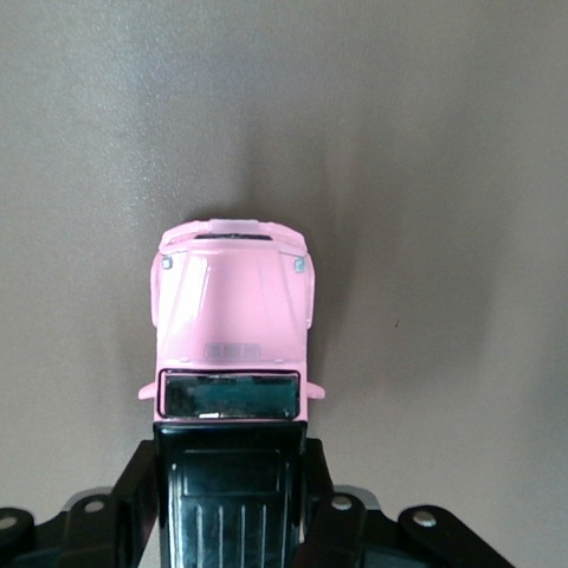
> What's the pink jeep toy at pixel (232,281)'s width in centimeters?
I'd estimate 4.7 cm.
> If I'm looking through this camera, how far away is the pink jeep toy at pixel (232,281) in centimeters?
It's 13.1 cm away.
